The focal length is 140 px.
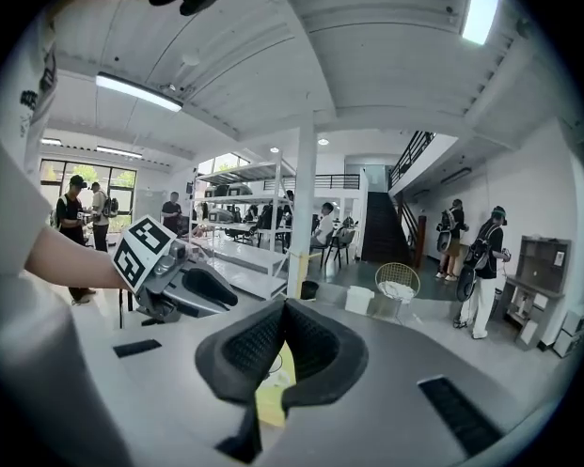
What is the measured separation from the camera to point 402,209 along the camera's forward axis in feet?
14.166

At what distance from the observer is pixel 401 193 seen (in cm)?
445.4

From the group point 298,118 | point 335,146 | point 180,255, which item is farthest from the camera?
point 335,146

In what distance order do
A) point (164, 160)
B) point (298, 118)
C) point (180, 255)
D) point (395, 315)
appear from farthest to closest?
point (164, 160) > point (298, 118) > point (395, 315) > point (180, 255)

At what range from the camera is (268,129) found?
2.098 metres

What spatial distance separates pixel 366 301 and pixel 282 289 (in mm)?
1183

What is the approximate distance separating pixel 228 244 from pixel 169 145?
115.72 inches

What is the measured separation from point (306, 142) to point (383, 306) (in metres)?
2.598

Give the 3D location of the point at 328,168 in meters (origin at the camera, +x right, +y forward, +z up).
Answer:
(1.919, 6.875, 3.368)

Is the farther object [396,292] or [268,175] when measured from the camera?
[268,175]

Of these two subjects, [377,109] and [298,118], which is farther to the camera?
[298,118]

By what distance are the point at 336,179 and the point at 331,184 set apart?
1.444 feet

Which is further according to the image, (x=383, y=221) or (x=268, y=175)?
(x=383, y=221)

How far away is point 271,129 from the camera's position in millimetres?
2077

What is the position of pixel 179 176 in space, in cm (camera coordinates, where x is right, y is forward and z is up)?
(-425.3, 427.8, 213.5)

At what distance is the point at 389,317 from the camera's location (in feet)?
5.328

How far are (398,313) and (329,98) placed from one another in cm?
292.0

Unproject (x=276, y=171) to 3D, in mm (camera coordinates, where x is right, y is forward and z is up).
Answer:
(-177, 1587, 733)

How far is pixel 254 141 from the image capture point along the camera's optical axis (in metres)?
2.347

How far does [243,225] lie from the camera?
1.913m

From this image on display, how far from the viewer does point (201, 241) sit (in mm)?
2432

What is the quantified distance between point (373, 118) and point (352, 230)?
79.41 inches

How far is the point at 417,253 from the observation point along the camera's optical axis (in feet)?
9.449
